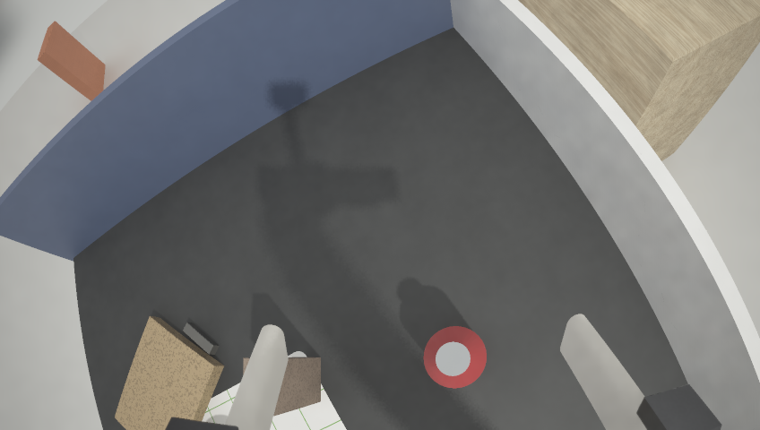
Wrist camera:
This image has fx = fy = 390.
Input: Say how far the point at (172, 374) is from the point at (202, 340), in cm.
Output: 7.6
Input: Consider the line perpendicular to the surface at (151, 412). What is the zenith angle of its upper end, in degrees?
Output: 0
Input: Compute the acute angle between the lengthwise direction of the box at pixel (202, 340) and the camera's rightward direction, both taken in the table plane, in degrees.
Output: 30
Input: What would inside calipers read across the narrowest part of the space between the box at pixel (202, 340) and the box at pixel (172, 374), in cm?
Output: 0.6
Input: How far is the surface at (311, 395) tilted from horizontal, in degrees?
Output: 90
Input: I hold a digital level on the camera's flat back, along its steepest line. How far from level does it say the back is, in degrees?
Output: 23
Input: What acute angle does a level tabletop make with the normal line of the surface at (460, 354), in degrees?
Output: 90
